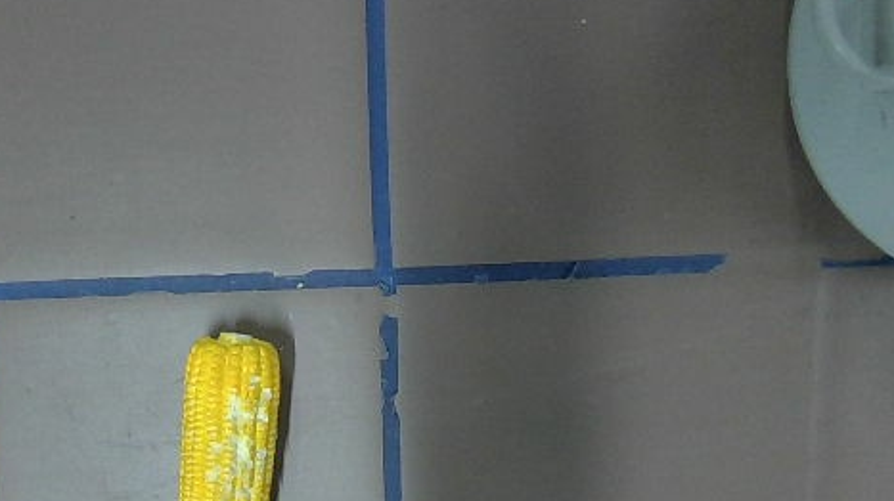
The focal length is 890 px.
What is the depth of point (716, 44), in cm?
46.1
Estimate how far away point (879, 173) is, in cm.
40.6
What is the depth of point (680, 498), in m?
0.500
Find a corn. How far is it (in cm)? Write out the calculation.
Pixel: (228, 438)
Opposite edges: (180, 492), (268, 498)
Size in pixels = √((268 − 180)² + (498 − 492)²) = 88 px
Actual size ≈ 4.7 cm
Distance = focal length × actual size / size in pixels = 890 × 4.7 / 88 = 47.5 cm
